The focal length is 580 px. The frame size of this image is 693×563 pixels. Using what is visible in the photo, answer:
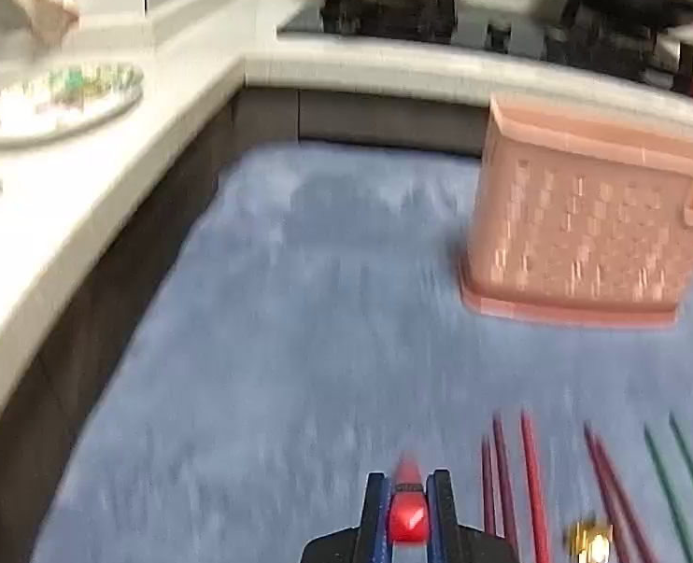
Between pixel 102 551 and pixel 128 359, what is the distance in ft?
0.47

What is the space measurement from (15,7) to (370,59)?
1.817 ft

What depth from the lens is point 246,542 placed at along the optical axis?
0.28 metres

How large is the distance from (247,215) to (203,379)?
0.19 meters

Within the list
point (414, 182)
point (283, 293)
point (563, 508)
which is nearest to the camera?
point (563, 508)

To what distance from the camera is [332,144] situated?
0.81m

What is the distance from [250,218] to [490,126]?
0.764 ft

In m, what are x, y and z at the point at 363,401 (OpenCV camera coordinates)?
(0.010, 0.075, 0.354)

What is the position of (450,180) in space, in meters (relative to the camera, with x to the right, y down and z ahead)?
(0.105, -0.105, 0.578)

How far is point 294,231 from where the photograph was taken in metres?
0.49

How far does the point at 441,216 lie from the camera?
1.723 feet

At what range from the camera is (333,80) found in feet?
2.42

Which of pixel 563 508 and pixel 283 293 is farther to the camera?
pixel 283 293

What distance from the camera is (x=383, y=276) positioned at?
450 mm

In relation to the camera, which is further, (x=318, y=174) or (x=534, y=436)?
(x=318, y=174)

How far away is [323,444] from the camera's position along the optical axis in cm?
32.7

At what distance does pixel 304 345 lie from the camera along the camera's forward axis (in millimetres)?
390
